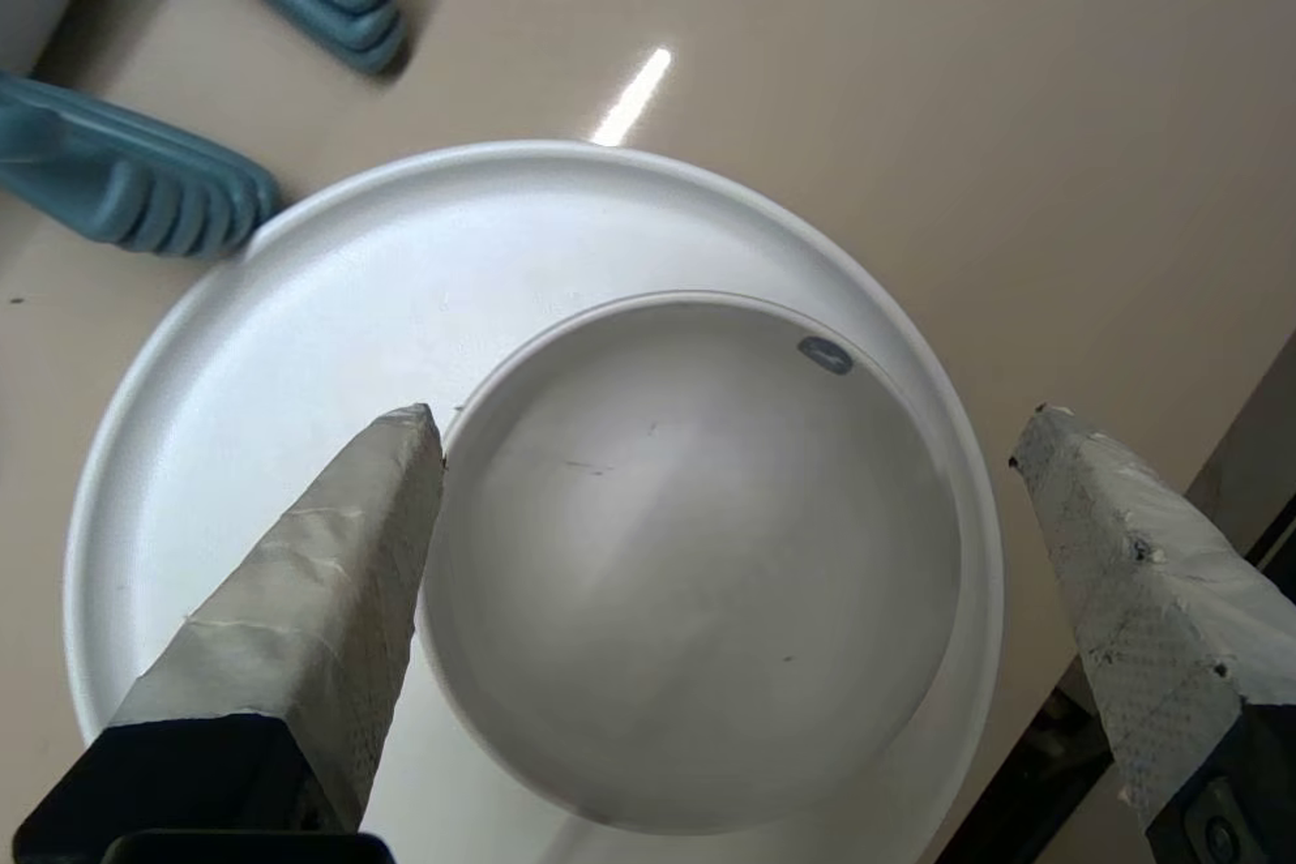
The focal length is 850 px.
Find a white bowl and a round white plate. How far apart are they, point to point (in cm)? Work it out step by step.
White bowl: at (689, 595), depth ≈ 21.5 cm
Round white plate: at (433, 259), depth ≈ 21.9 cm
Gap across the image ≈ 10.9 cm
Depth gap = 21.9 - 21.5 = 0.4 cm
Total distance = √(gap across the image² + depth gap²) = √(10.9² + 0.4²) = 10.9 cm
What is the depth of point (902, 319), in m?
0.222
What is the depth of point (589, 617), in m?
0.212
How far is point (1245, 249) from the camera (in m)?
0.252
